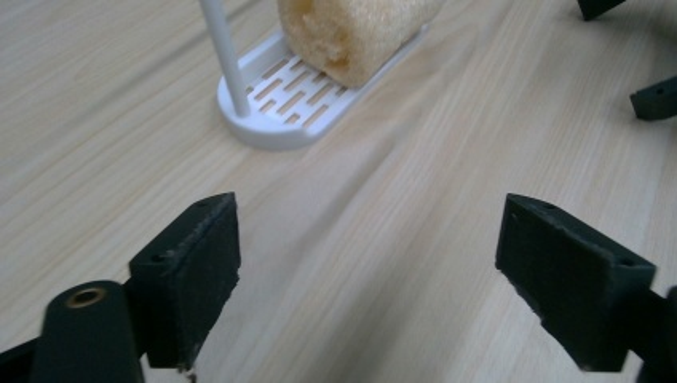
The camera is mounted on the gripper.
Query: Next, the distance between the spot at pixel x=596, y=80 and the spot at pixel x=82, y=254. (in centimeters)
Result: Straight line: 30.5 cm.
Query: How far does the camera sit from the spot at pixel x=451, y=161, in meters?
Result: Roughly 0.186 m.
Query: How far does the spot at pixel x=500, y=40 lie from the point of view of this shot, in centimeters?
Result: Approximately 23.9 cm.
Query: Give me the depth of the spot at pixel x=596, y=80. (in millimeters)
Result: 218 mm or so.
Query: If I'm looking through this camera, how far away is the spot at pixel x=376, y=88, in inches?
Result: It's 8.4 in away.
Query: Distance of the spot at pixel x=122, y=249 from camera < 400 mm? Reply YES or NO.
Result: YES.
